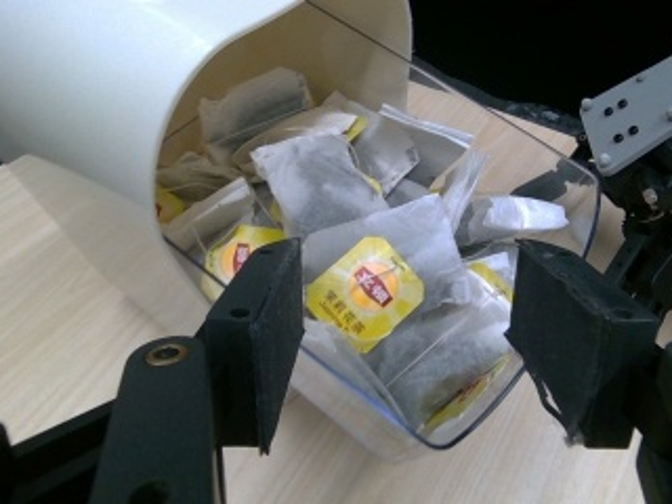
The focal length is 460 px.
Q: does the camera sit more than 30 centimeters from the yellow-labelled tea bag @ (368,286)
A: No.
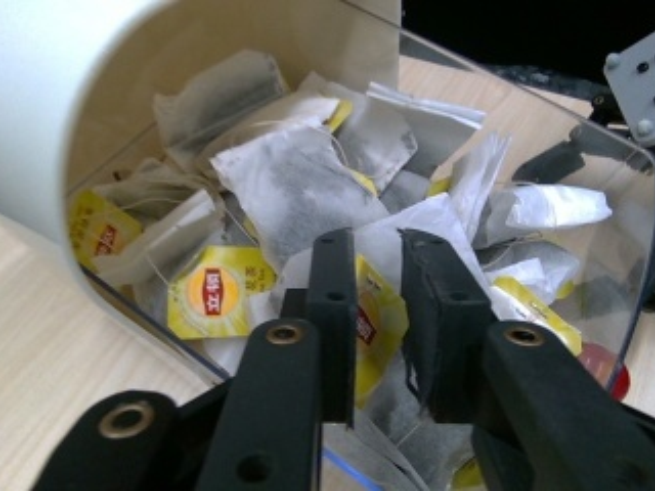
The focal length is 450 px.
Q: does the camera sit more than 5.5 centimeters from the spot at (641,205)
A: Yes.
